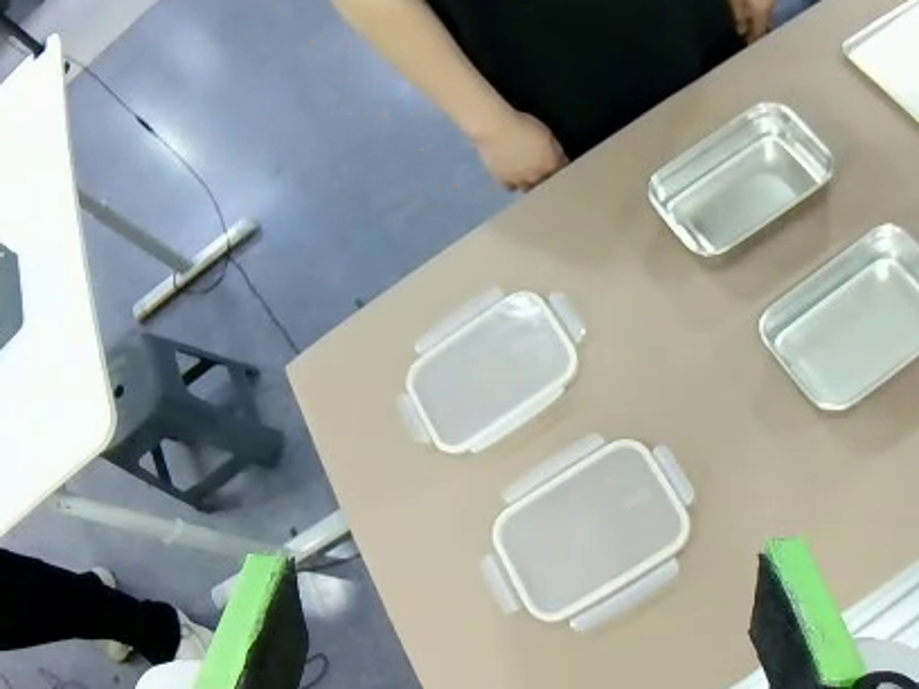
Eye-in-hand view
Query: Bucketing x into two bins where bin 0 is the left half, which does the lid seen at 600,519 fall in, column 0 or column 1?
A) column 1
B) column 0
Result: A)
Query: Would the left arm have the shorter reach to the lid, if arms stood at the photo's left and right edges?
A) no
B) yes
Result: A)
Query: Which side of the image centre has room free of the tray seen at 879,305, left or right?
A) right
B) left
Result: B)
